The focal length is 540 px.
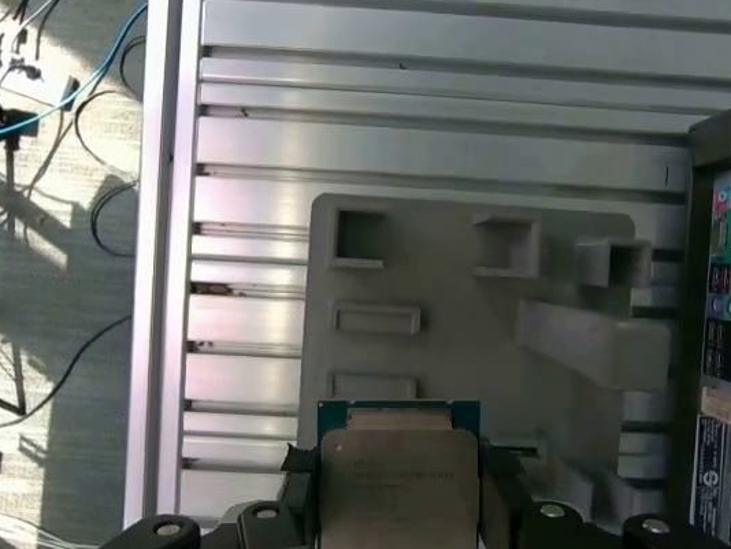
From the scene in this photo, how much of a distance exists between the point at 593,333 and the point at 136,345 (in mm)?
284

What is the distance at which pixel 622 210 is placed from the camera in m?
0.369

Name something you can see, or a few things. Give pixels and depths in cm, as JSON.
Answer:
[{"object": "cpu", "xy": [397, 493], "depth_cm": 14.6}, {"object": "grey fixture", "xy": [477, 323], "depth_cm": 36.1}, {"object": "slatted bench", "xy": [408, 63], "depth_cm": 36.7}]

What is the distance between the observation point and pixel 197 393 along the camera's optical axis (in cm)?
36.5

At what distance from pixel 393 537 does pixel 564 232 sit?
0.268 meters

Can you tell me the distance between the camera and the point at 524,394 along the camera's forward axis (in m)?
0.364

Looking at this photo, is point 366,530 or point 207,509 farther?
point 207,509

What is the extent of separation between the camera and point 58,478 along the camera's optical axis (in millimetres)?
1205

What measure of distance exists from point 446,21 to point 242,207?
0.186 meters

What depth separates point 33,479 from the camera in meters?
1.204

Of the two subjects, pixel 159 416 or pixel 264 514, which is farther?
pixel 159 416

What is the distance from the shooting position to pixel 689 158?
363mm

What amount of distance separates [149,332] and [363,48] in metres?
0.238

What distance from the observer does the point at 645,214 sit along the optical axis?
0.369m

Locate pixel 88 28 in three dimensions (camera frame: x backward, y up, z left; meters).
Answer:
(-1.174, 0.545, 0.613)

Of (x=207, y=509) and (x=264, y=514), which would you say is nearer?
(x=264, y=514)

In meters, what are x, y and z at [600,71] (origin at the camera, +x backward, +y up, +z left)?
(-0.364, 0.138, -0.160)

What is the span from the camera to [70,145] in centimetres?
118.2
